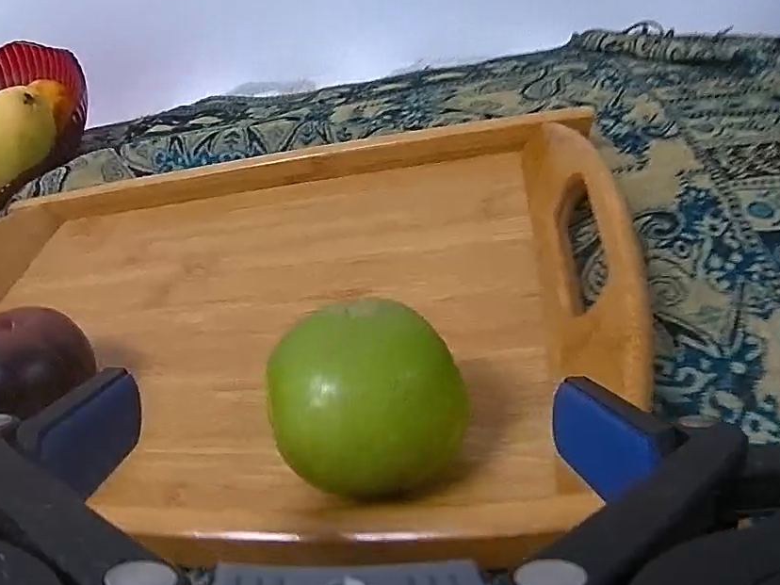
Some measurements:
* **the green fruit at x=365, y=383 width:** 5.6 cm
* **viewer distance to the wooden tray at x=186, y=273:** 35.5 cm
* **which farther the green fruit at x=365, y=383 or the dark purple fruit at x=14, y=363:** the dark purple fruit
